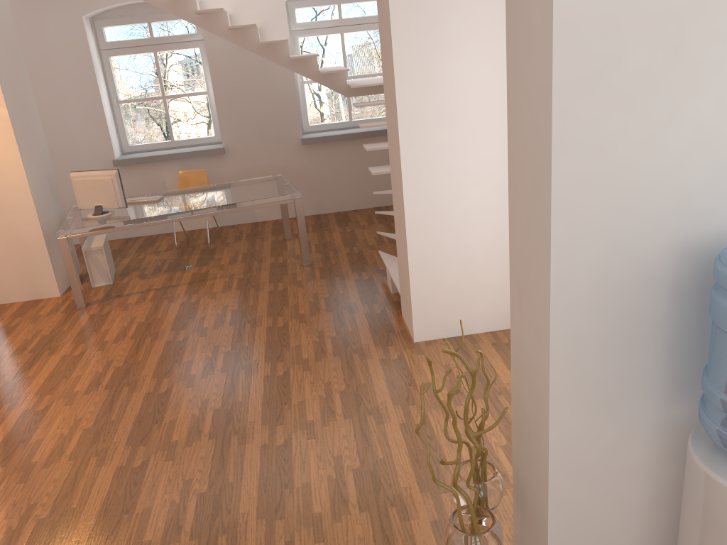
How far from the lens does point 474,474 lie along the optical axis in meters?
2.33

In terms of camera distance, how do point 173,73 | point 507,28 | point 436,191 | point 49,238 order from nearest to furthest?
point 507,28 < point 436,191 < point 49,238 < point 173,73

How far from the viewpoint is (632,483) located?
6.85ft

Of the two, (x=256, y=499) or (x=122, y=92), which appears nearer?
(x=256, y=499)

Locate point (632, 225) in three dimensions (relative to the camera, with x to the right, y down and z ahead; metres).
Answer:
(0.76, -0.13, 1.77)

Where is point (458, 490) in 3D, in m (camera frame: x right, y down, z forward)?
(0.32, 0.73, 2.12)

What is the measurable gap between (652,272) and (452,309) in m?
2.71

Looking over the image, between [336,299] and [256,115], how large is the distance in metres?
3.30

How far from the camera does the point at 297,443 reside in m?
3.56

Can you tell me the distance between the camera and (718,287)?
1.65 m

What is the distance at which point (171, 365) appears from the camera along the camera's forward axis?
4.61m

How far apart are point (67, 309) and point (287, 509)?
3.78 meters

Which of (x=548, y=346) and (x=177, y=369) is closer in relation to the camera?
(x=548, y=346)

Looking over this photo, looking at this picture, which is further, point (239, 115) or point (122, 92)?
point (122, 92)

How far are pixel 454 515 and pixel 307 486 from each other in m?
1.22

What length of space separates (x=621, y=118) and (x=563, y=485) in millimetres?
1174

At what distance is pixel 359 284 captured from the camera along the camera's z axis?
226 inches

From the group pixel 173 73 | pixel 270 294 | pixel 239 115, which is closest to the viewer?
pixel 270 294

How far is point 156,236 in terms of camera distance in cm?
795

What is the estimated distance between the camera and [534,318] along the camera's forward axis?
6.48 feet

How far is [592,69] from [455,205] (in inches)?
104

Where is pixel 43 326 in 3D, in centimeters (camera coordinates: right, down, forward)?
(-281, 47, 554)

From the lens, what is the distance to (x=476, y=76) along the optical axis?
3.99 meters
